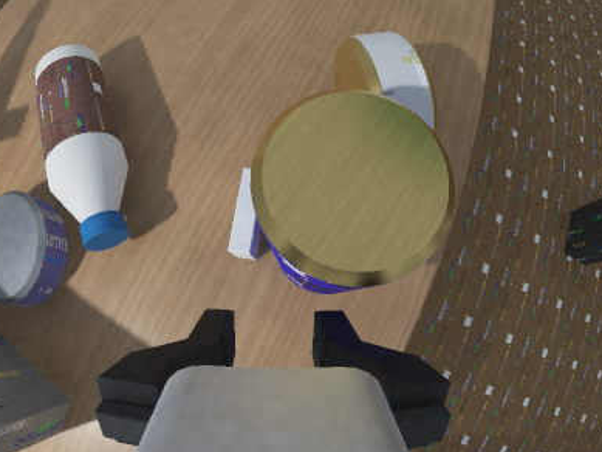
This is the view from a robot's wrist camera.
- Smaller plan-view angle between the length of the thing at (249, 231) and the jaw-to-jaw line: 82°
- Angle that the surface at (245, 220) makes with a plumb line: 89°
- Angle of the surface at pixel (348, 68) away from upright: 0°
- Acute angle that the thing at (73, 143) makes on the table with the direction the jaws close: 63°
